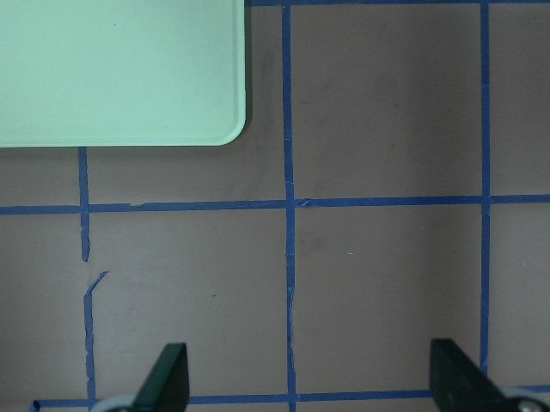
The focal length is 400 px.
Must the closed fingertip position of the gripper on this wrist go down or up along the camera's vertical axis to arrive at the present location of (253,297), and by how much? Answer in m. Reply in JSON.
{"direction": "down", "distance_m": 0.053}

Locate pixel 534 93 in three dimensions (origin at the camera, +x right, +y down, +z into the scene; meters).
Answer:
(0.312, -0.137, 0.479)

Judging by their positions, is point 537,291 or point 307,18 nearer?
point 307,18

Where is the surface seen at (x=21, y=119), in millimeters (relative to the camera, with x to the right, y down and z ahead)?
(-299, -103, 465)

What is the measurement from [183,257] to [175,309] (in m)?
0.065

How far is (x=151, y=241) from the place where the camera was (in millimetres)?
483

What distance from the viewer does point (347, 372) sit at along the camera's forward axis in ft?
1.644

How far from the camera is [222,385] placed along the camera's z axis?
1.638ft

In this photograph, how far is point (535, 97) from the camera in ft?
1.571

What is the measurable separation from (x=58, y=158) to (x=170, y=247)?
16.9 centimetres

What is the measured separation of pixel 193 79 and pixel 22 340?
0.382 m

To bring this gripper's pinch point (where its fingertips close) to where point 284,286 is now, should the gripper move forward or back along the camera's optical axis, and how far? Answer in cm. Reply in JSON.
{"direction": "forward", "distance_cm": 33.0}

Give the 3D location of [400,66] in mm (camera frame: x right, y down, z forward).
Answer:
(147, -168, 473)

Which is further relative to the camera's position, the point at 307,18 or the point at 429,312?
the point at 429,312

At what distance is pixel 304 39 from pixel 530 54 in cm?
27.2

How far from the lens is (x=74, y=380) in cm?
49.4

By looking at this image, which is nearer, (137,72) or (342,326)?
(137,72)

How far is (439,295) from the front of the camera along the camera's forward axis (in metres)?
0.496

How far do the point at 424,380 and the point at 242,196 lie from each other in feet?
1.067

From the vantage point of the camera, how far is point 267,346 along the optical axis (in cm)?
49.6

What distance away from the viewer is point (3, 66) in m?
0.460

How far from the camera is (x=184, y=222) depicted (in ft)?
1.581

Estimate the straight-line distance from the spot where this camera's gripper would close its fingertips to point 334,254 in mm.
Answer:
334

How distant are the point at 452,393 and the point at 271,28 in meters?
0.437

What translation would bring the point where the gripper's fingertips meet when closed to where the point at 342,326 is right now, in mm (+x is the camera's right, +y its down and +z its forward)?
(70, 91, 336)
